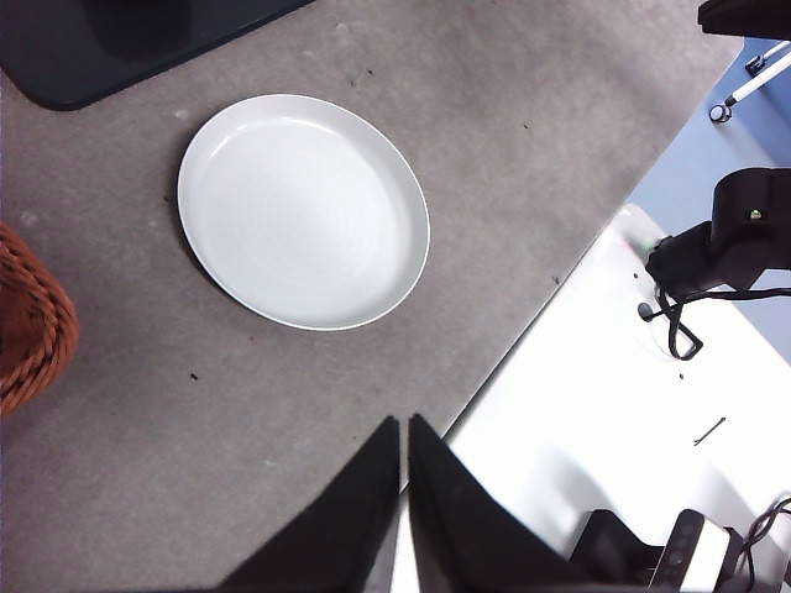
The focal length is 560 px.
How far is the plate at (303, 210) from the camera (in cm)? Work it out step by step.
Real size: about 18.8 cm
Opposite edges: (191, 144), (417, 280)
Apparent size = sqrt((417 - 191)^2 + (280 - 144)^2) = 264 px
Depth = focal length * real size / apparent size = 560 * 18.8 / 264 = 39.9 cm
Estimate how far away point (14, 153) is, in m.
0.350
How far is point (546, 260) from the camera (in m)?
0.517
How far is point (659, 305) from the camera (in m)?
0.564
